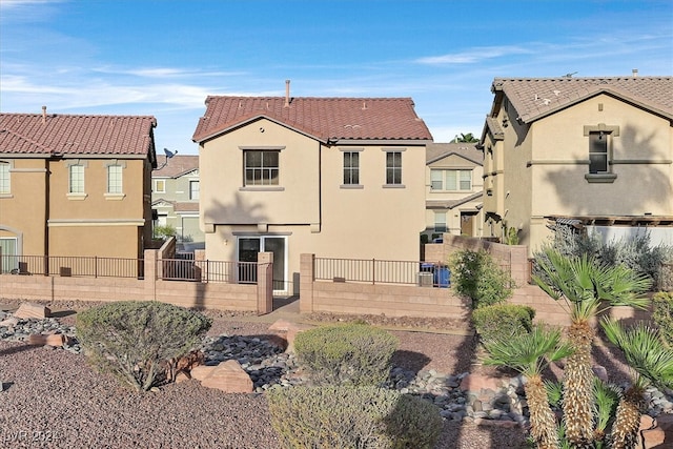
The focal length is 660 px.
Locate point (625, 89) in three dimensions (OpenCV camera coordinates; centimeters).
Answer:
(1053, -491, 2416)

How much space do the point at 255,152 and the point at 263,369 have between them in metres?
12.6

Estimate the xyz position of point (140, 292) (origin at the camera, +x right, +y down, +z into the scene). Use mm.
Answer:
(-6269, 2185, 21156)

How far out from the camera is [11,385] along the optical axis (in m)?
10.7

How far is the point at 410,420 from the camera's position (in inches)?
250

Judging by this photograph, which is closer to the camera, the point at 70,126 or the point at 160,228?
the point at 70,126

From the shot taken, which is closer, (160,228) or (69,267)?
(69,267)

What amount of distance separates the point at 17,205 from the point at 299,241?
37.1 ft

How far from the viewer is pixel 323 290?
1992cm

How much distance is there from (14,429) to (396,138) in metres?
17.9

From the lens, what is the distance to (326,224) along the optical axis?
24469mm

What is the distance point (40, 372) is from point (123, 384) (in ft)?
6.14

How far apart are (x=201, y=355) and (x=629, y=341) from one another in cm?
756

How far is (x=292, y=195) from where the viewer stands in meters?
24.2

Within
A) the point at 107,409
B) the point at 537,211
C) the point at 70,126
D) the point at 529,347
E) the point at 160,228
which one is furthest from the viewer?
the point at 160,228

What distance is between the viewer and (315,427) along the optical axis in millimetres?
6113

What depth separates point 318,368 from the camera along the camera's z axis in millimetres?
10445

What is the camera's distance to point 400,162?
24.6m

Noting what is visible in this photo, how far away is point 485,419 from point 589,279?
4347mm

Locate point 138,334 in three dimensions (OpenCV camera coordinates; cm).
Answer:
(-311, 173, 1040)

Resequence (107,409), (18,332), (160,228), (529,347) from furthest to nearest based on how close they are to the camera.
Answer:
(160,228)
(18,332)
(107,409)
(529,347)

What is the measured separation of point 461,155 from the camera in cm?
4712

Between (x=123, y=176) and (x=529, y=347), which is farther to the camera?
(x=123, y=176)
